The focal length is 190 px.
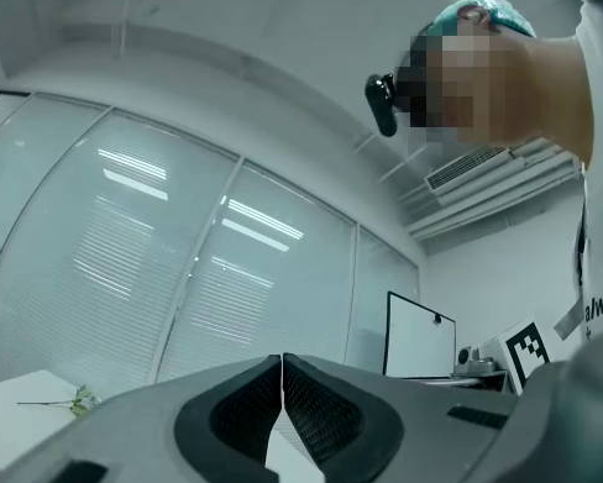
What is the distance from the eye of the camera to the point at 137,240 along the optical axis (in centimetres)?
69.1

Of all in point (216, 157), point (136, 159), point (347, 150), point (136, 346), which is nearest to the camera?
point (136, 346)

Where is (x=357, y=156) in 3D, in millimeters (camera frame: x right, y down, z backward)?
(665, -992, -2107)

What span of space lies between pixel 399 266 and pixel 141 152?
7.675 feet

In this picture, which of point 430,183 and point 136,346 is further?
point 430,183

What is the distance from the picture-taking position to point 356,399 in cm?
5.8

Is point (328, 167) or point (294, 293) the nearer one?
point (294, 293)

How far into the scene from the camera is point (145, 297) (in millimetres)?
633

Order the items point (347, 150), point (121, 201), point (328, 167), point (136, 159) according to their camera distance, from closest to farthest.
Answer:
point (121, 201) < point (136, 159) < point (328, 167) < point (347, 150)

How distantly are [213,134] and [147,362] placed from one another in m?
1.435

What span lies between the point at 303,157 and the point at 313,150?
200 millimetres

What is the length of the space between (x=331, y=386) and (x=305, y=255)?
1.156 metres

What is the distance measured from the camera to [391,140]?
6.043ft

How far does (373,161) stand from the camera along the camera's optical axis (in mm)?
2241

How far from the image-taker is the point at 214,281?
0.849 meters

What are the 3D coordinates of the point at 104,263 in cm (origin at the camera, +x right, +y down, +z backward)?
(-88.3, 7.7, -56.3)

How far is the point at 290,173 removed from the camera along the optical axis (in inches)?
55.43

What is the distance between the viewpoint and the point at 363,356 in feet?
3.925

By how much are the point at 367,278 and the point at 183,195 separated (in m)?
1.433

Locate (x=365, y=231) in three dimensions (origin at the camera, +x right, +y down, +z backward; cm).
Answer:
(57.4, -9.4, -168.1)

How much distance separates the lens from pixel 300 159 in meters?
1.531

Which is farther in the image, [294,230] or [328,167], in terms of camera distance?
[328,167]

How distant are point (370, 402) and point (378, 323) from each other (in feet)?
5.179
